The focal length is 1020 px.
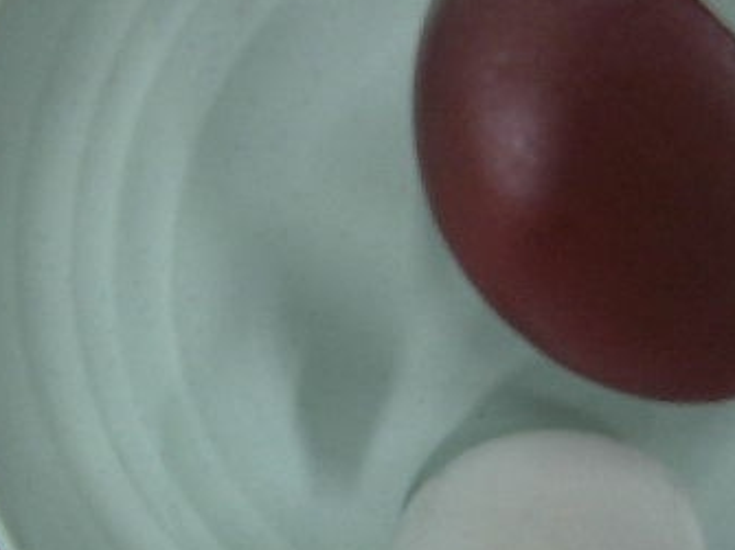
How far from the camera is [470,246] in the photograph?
11.5 cm

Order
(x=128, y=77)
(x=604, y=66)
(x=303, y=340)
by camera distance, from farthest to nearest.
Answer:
(x=303, y=340) > (x=128, y=77) > (x=604, y=66)

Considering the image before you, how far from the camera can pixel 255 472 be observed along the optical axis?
0.173 metres

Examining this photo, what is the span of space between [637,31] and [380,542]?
107mm

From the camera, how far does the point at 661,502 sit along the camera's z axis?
150mm

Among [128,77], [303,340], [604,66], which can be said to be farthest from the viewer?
[303,340]

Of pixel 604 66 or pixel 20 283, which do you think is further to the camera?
pixel 20 283

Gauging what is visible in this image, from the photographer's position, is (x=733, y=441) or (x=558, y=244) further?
(x=733, y=441)

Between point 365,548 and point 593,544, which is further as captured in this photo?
point 365,548

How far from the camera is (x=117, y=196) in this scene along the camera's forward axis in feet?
0.489

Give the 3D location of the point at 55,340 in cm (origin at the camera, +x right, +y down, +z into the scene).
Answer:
(-4.6, 1.0, 15.3)

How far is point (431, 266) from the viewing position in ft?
0.512

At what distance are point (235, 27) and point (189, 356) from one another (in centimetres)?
5.2

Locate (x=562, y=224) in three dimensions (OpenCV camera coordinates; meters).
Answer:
(0.021, -0.005, 0.110)

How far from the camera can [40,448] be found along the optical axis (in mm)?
155

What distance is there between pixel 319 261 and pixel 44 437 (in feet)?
0.161

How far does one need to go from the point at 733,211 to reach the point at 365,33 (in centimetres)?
5.8

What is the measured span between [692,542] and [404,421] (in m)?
0.050

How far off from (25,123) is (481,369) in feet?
0.249

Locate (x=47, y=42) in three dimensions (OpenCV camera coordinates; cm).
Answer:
(-3.9, -2.8, 12.9)

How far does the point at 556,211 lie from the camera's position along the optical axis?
0.358 ft

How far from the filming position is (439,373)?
0.538 feet

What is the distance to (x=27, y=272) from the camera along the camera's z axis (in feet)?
0.481
